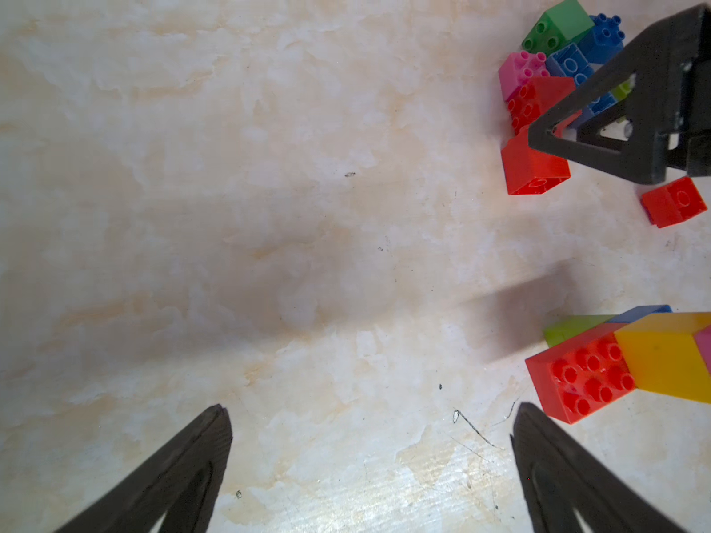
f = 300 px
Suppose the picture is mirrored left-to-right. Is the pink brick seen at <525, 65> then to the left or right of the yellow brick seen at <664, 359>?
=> Right
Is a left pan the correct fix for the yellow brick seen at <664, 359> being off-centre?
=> No
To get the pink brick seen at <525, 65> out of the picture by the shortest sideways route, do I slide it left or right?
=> Right
